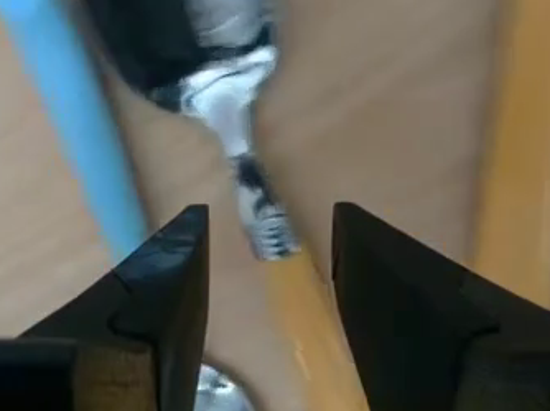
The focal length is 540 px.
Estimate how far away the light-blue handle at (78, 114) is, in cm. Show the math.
Physical size ~ 1.6 cm
Edges: (53, 126), (107, 101)
Size in the image = sqrt((107 - 53)**2 + (126 - 101)**2) = 60 px
Depth = focal length * physical size / size in the image = 540 * 1.6 / 60 = 14.4 cm
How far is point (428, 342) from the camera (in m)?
0.06
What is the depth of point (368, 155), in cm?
13.0
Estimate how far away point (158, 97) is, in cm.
12.6
